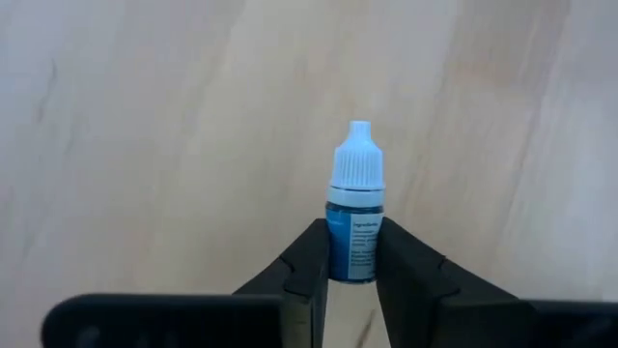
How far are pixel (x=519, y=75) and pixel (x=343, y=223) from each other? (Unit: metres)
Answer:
Roughly 0.114 m
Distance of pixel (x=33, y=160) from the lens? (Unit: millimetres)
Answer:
Roughly 130 mm
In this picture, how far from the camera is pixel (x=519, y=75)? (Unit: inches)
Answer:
Roughly 5.5 in
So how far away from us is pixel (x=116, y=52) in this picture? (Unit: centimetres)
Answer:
Roughly 13.5 cm
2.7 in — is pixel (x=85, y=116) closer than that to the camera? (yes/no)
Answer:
No
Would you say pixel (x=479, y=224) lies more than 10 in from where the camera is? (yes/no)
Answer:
No
